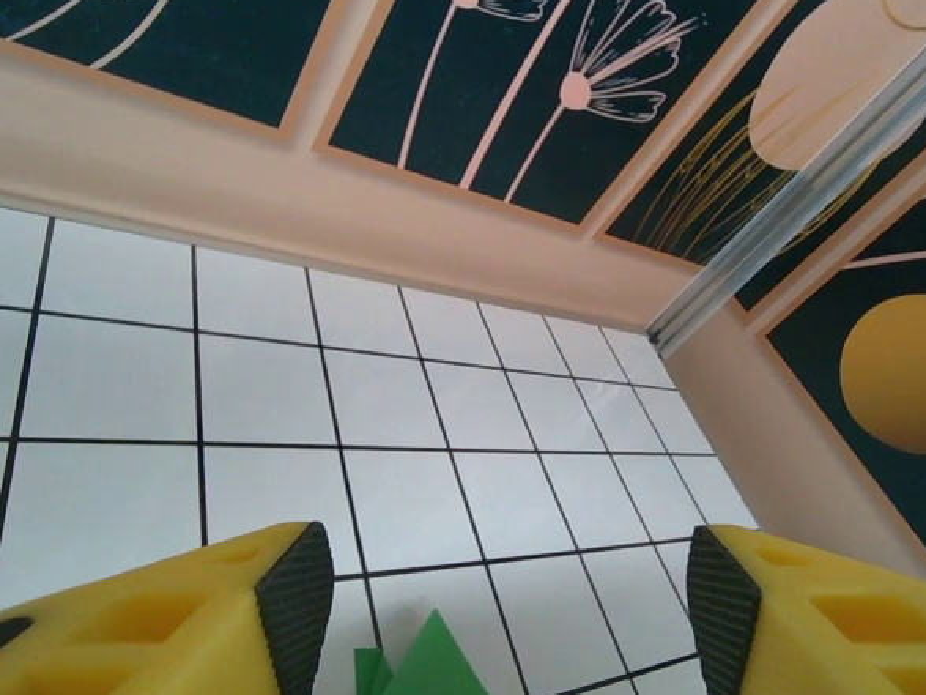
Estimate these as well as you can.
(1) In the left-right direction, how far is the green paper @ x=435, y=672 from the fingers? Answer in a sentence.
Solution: The sideways correction needed to align the end effector with the green paper @ x=435, y=672 is 4.3 centimetres to the left.
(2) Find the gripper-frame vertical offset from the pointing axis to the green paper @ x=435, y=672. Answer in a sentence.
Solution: The up/down offset of the green paper @ x=435, y=672 from the tool axis, in the tool frame, is 28.7 centimetres down.
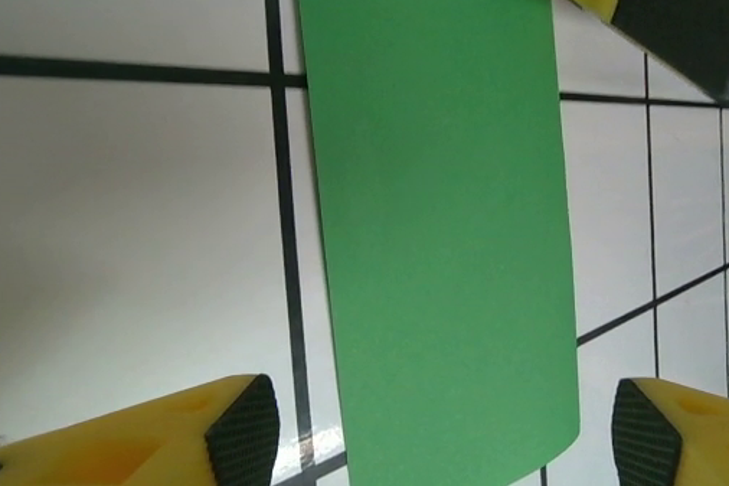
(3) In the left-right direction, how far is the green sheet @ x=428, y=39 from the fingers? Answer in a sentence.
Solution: The sideways correction needed to align the end effector with the green sheet @ x=428, y=39 is 0.5 centimetres to the left.
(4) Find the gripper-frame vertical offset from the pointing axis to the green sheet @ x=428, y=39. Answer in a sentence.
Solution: The up/down offset of the green sheet @ x=428, y=39 from the tool axis, in the tool frame, is 3.7 centimetres up.
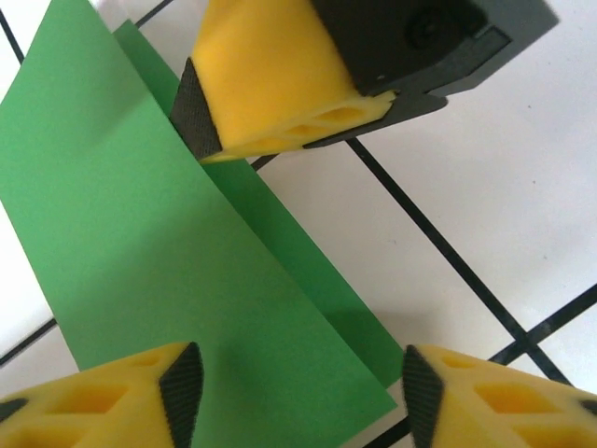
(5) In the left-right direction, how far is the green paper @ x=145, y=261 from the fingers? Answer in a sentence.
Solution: The sideways correction needed to align the end effector with the green paper @ x=145, y=261 is 4.6 centimetres to the left.
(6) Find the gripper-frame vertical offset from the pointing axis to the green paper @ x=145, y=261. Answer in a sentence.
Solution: The up/down offset of the green paper @ x=145, y=261 from the tool axis, in the tool frame, is 1.4 centimetres up.
